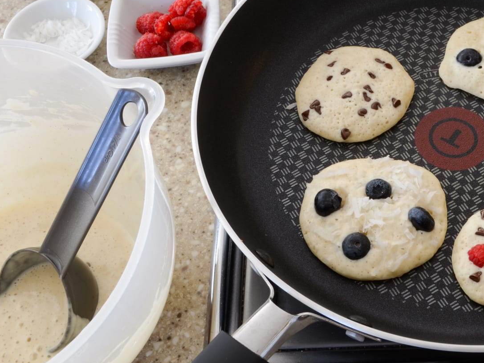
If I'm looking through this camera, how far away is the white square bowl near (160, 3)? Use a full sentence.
The white square bowl near (160, 3) appears at a camera distance of 21.1 in.
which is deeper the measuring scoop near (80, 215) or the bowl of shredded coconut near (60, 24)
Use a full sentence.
Of the measuring scoop near (80, 215) and the bowl of shredded coconut near (60, 24), the one with the larger depth is the bowl of shredded coconut.
